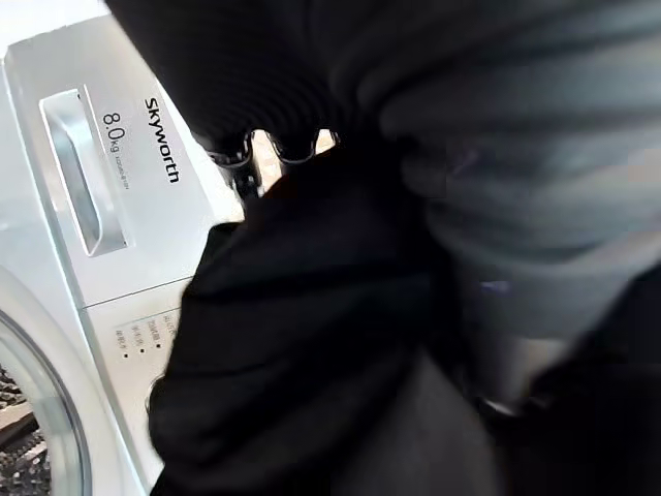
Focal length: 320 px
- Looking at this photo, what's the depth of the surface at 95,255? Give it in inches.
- about 9.6 inches
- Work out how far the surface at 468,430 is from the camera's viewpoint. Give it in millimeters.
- about 92 millimeters
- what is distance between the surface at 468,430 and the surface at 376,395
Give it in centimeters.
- about 3.1 centimeters
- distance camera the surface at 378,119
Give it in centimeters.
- about 7.9 centimeters
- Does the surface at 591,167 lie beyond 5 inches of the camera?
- nope
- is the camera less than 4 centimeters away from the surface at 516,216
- nope
